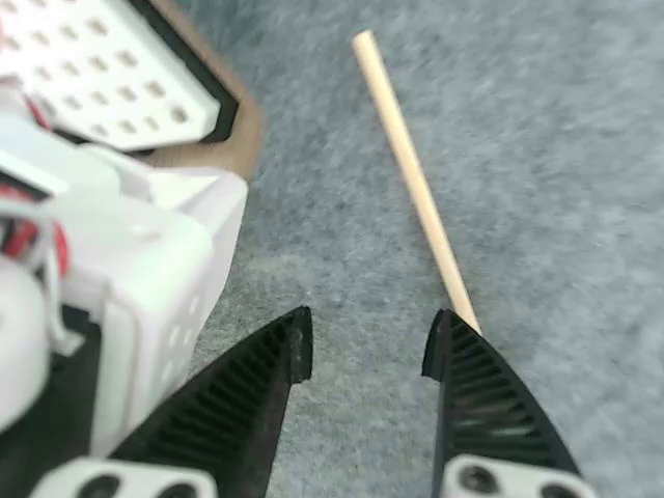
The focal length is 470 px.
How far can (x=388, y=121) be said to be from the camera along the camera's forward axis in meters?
0.17

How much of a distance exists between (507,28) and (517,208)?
6.1 centimetres

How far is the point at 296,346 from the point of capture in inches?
4.80

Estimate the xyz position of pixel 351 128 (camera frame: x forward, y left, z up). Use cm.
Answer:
(16.8, -0.9, 4.2)

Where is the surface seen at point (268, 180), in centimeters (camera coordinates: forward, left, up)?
(17.6, 2.2, 2.5)

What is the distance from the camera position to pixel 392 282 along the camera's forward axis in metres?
0.19

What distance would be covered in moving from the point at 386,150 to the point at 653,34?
0.304 feet

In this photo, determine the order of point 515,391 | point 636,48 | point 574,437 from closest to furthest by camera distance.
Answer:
point 515,391, point 636,48, point 574,437

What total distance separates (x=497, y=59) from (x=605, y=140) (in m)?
0.05

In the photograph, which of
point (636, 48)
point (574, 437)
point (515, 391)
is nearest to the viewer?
point (515, 391)

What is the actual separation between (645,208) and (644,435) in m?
0.12

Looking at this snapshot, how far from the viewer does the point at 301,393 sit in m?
0.22

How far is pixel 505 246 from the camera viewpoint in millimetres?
181

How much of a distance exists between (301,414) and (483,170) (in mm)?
142

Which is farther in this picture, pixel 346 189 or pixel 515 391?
pixel 346 189

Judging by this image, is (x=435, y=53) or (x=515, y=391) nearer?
(x=515, y=391)

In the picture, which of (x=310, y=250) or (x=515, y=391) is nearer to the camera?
(x=515, y=391)

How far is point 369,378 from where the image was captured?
0.717 feet

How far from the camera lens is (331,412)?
0.752 ft

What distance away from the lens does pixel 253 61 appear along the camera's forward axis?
0.529ft

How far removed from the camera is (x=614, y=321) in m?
0.19

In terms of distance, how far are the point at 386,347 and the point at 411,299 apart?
27 millimetres

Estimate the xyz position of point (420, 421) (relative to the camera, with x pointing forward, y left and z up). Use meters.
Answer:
(0.229, -0.045, -0.085)
